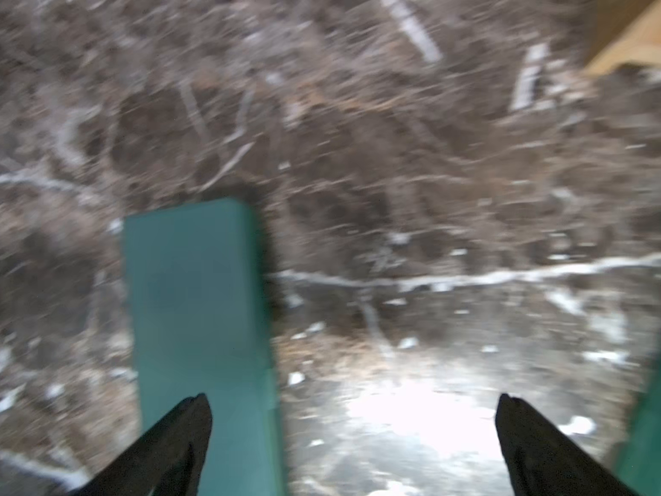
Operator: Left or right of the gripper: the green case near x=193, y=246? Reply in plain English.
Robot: In the photo, the green case near x=193, y=246 is found to the left of the gripper.
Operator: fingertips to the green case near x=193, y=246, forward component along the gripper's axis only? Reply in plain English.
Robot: Projected onto the approach axis, the distance from the fingertips to the green case near x=193, y=246 comes to 0.073 metres.
